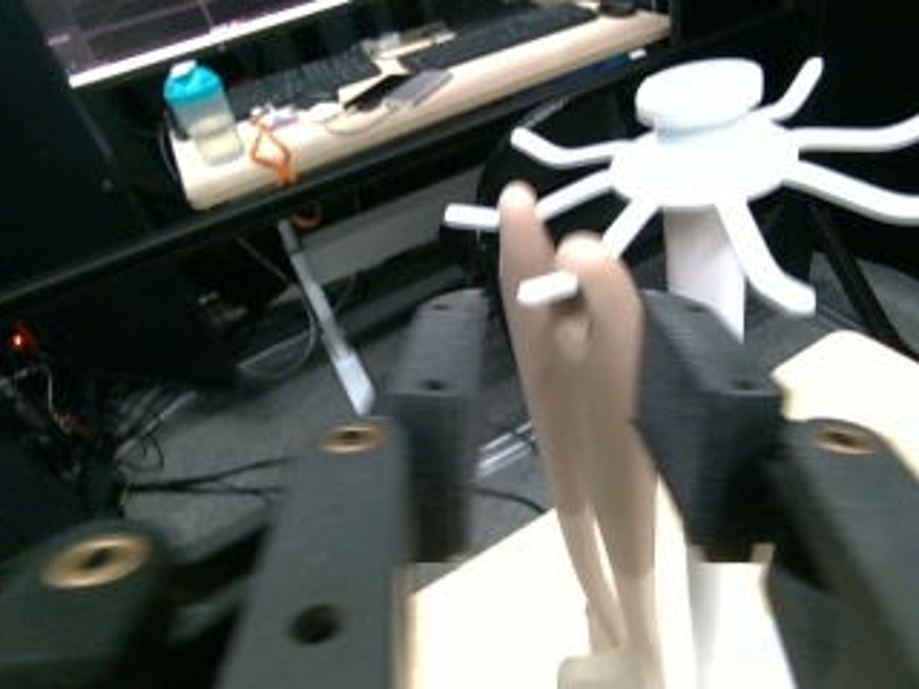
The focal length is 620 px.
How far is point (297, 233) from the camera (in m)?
1.562
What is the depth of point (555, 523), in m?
0.551
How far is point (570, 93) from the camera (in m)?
0.977
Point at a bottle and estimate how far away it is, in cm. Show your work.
Location: (196, 99)
Opposite edges: (183, 122), (224, 102)
Apparent size = √((224 - 183)² + (122 - 102)²) = 46 px
Real size ≈ 7.8 cm
Distance from the camera = focal length × real size / apparent size = 620 × 7.8 / 46 = 105.1 cm
